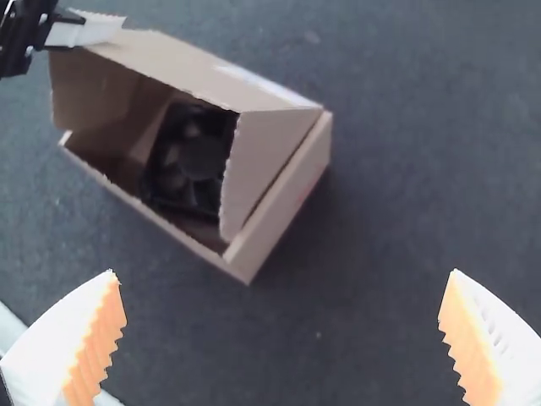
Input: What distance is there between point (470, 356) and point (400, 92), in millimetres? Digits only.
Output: 348
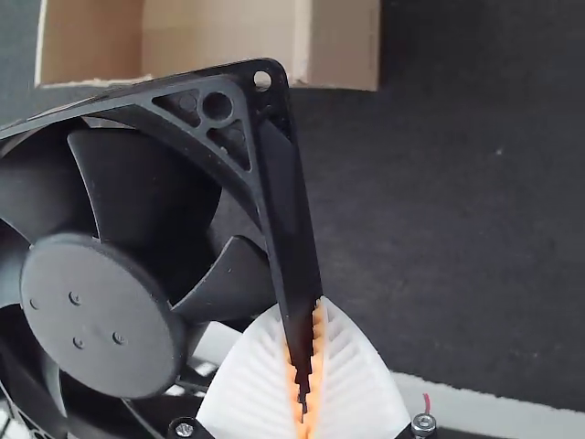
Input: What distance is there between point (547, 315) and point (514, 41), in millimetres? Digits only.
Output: 144
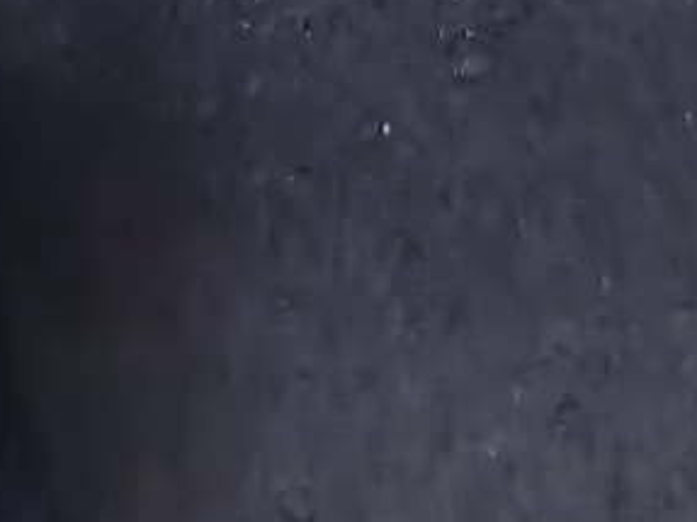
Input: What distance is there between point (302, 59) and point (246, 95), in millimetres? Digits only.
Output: 8
